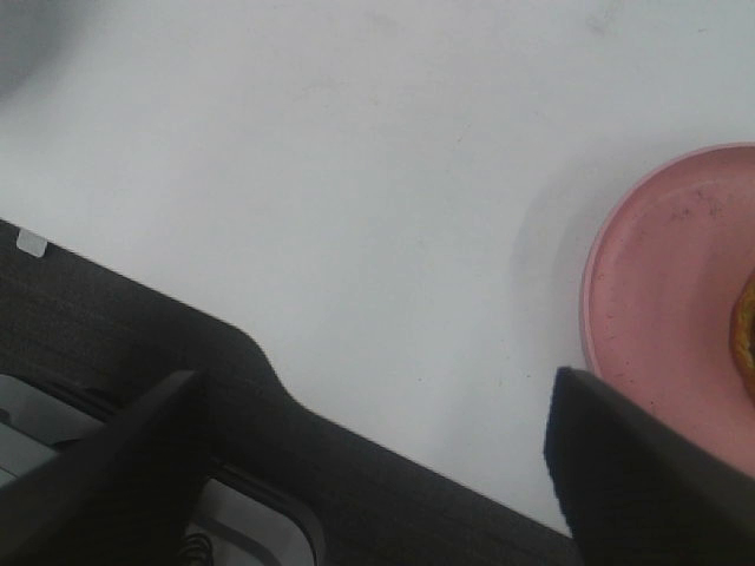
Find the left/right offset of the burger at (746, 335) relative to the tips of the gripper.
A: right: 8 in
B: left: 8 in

A

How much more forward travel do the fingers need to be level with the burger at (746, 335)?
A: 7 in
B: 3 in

A

